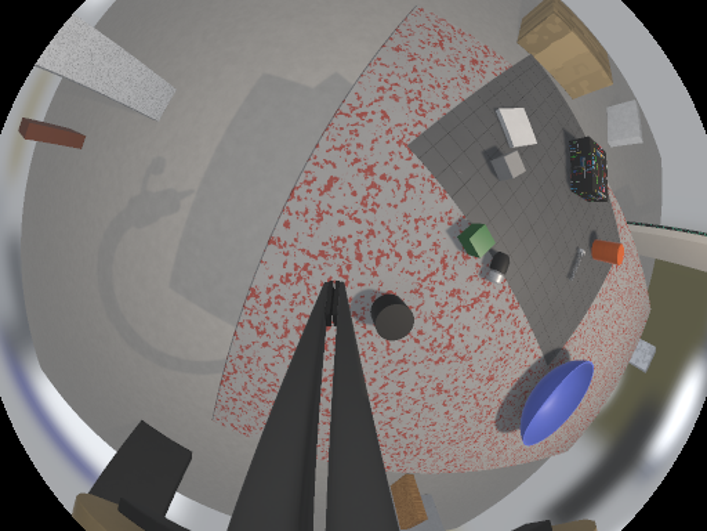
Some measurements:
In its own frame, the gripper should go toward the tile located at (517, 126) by 212 mm right and 120 mm up.
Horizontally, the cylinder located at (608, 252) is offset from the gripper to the right.
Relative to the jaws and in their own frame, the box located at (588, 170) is 343 mm right, 94 mm up and 123 mm forward.
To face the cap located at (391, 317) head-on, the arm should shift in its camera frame down.
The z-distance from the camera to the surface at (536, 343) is 271 mm.
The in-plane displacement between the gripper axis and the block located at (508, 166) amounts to 174 mm right and 67 mm up.
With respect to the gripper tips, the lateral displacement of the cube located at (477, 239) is 131 mm right.
